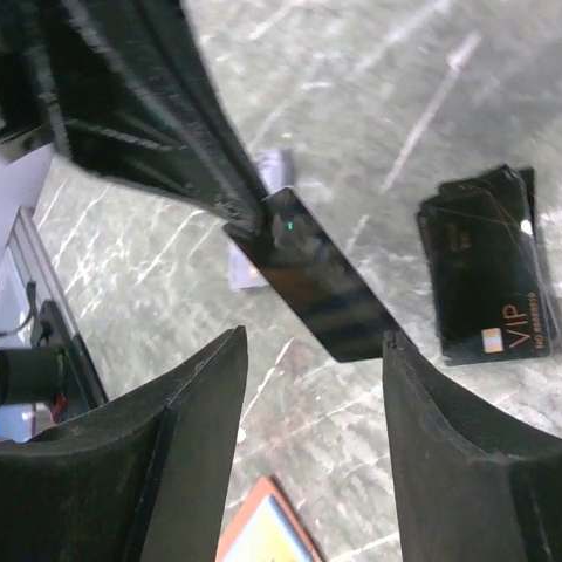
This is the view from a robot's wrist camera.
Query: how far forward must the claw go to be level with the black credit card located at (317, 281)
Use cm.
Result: About 4.8 cm.
